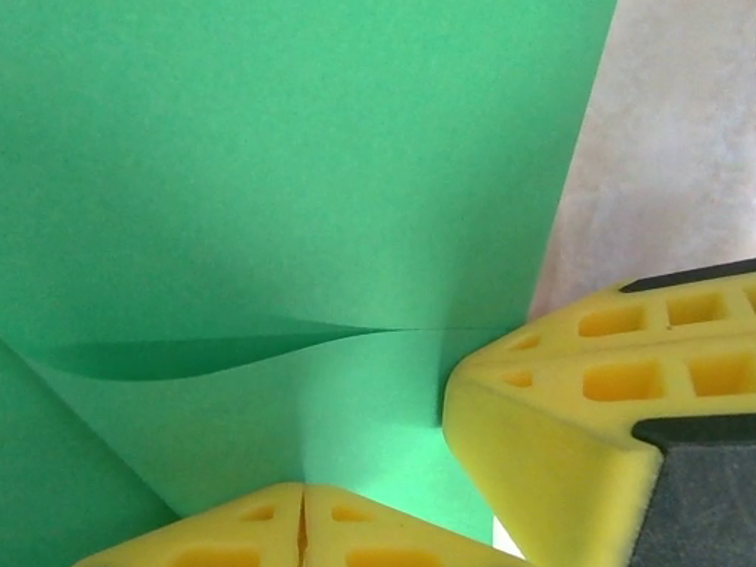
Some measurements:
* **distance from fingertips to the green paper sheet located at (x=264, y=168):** 5.5cm
